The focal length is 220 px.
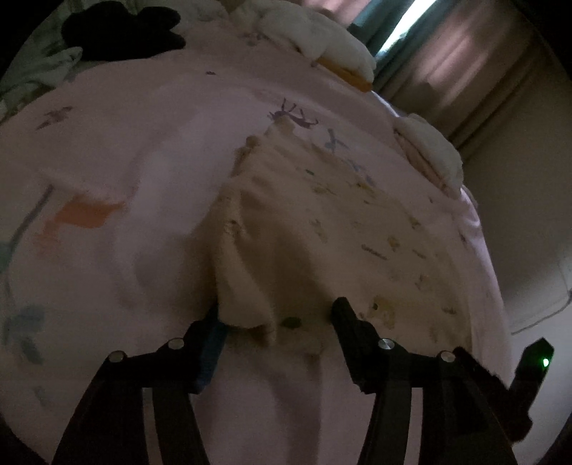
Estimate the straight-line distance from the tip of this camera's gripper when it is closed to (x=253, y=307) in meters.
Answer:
0.038

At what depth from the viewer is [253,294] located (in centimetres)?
9.9

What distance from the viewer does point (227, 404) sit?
83 mm

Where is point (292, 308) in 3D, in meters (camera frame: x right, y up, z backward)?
(0.004, -0.034, -0.112)

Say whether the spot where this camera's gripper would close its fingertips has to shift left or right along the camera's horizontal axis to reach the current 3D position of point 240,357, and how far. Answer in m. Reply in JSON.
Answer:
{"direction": "left", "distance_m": 0.023}

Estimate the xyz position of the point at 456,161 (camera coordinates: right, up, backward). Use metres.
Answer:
(0.531, 0.256, -0.505)

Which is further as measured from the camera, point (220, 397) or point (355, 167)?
point (355, 167)

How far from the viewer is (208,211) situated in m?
0.145

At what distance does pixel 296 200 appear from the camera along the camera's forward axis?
0.159 meters

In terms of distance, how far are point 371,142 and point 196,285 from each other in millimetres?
494

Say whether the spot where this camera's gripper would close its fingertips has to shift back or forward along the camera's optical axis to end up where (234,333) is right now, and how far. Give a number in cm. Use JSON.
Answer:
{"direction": "back", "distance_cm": 2.2}

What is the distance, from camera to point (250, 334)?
111 millimetres

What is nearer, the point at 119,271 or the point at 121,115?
the point at 119,271

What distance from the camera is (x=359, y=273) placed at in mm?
157

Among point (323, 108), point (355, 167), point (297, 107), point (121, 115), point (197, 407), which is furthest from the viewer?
point (323, 108)

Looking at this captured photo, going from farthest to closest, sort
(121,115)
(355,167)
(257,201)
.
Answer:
(355,167) > (121,115) > (257,201)

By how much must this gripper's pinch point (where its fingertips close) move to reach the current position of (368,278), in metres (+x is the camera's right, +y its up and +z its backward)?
(0.064, 0.009, -0.031)

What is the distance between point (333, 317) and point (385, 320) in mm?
73

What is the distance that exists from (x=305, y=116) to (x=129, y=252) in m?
0.367

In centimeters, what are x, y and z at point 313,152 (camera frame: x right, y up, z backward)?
(3.2, 10.8, -24.3)

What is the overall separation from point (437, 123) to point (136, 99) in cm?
165.7

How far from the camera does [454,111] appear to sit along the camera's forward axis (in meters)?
0.990

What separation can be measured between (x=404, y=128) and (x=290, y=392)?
0.679 m

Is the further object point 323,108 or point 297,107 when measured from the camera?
point 323,108

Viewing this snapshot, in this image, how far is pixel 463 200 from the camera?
0.600 m

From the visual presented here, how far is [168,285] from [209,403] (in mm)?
64

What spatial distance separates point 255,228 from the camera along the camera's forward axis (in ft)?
0.396
